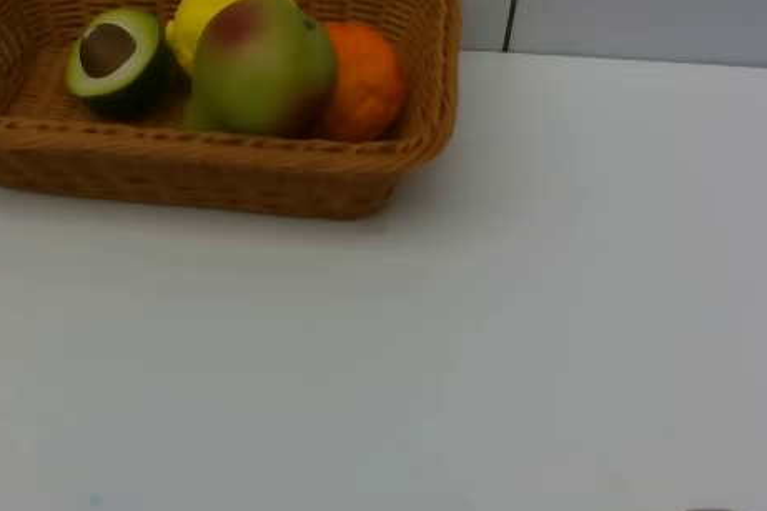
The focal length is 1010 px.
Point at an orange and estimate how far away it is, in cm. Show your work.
Position in the image: (366, 105)
Opposite edges: (337, 81), (405, 86)
Size in the image = √((405 − 337)² + (86 − 81)²) = 68 px
True size ≈ 4.1 cm
Distance from the camera = focal length × true size / size in the image = 1010 × 4.1 / 68 = 60.9 cm
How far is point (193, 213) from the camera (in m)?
0.579
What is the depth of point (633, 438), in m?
0.470
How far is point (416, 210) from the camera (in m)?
0.579
